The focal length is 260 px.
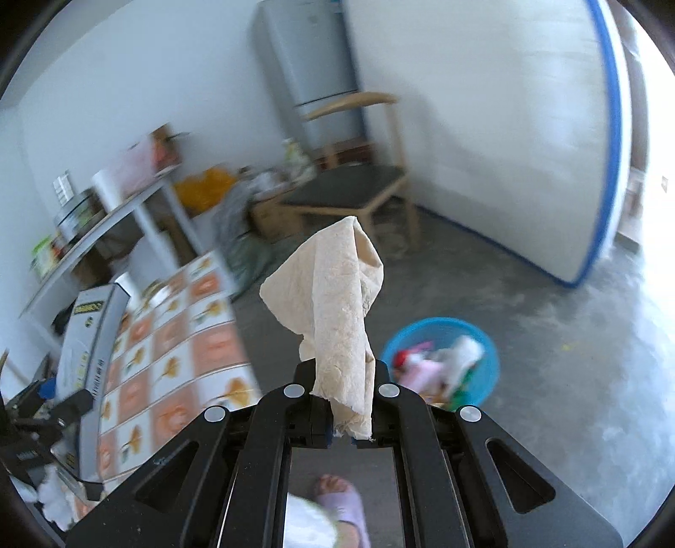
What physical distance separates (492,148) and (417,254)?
56.3 cm

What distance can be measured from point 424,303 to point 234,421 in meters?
0.886

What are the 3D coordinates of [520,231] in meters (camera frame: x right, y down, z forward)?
(0.688, -0.176, 0.841)

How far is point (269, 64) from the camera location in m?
1.318

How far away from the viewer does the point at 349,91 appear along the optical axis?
55.74 inches

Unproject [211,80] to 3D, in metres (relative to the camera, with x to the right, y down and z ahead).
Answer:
(-1.053, -1.551, 1.412)

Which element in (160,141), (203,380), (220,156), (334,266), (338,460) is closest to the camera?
(334,266)

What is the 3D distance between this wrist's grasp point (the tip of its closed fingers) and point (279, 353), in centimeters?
85.0

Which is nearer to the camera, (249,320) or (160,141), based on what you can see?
(249,320)

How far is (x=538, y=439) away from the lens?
16.38 inches

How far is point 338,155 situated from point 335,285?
4.047 feet

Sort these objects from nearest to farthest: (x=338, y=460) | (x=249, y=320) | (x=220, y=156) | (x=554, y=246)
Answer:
(x=338, y=460), (x=554, y=246), (x=249, y=320), (x=220, y=156)

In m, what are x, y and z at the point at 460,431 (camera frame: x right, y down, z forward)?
(0.034, 0.046, 0.062)

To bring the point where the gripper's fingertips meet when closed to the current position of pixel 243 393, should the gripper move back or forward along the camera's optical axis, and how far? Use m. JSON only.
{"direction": "forward", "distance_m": 0.148}

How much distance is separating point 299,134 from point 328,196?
1.102m

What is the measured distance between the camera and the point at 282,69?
121.0 centimetres

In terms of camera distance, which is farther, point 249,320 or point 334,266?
point 249,320

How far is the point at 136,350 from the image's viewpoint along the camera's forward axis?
37.3 centimetres

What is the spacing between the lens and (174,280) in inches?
21.05

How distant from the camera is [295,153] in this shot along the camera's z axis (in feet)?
5.194

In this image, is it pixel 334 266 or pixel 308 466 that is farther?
pixel 308 466

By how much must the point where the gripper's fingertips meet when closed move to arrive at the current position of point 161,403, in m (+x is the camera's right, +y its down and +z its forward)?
(-0.250, 0.136, 0.126)

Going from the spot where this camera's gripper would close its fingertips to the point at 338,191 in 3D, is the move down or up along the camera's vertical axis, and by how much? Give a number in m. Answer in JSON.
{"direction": "up", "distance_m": 0.320}

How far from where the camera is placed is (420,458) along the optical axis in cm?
5.1

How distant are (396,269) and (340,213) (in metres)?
0.408

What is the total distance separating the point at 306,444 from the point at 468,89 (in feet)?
3.640

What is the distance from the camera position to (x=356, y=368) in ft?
0.257
